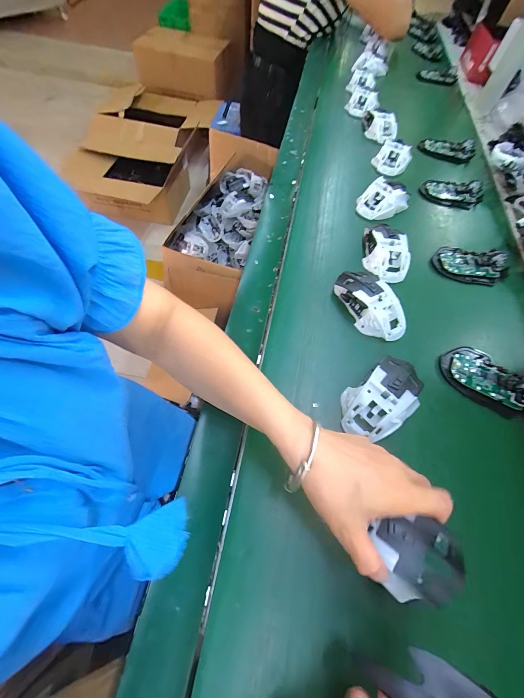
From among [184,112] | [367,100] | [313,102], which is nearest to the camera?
[367,100]

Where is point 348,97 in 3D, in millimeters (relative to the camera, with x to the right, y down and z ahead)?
(215, -626, 715)

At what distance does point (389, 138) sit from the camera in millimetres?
595

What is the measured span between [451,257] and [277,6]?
980 millimetres

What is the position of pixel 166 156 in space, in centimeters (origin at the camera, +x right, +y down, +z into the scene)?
(-49.2, -99.2, 148.1)

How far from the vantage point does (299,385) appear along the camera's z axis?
35.0 centimetres

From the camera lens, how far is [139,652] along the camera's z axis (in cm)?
22.4

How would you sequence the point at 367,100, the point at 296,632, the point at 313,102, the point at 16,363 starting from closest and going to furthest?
the point at 16,363, the point at 296,632, the point at 367,100, the point at 313,102

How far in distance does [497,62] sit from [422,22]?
0.528 m

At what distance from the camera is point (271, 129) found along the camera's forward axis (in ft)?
3.602

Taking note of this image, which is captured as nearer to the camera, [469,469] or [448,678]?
[448,678]

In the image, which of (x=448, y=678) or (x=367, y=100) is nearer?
(x=448, y=678)

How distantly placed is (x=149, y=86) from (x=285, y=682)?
2678mm

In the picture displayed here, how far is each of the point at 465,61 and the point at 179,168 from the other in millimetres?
1137

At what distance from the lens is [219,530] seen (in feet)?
0.901

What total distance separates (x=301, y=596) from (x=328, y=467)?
14.2 centimetres

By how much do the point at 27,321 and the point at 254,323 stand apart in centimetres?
25.6

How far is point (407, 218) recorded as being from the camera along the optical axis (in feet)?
1.763

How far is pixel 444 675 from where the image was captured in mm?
178

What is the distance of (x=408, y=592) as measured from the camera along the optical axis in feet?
0.732

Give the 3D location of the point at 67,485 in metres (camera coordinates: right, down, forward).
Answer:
(-0.138, 0.097, 0.204)

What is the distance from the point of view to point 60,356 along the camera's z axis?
0.632 ft
